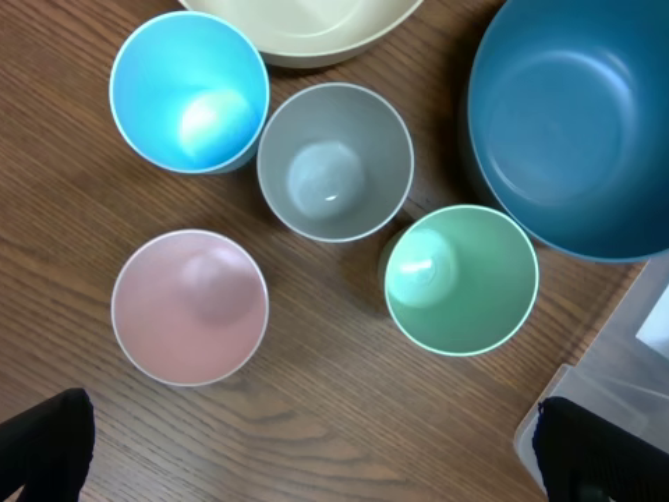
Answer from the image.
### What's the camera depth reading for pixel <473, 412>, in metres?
0.318m.

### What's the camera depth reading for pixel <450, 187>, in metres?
0.311m.

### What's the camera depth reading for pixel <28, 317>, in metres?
0.293m.

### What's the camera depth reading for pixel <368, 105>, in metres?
0.229m.

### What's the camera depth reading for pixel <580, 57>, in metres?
0.311m.

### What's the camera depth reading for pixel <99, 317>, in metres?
0.297m.

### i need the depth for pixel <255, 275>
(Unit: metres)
0.226m.

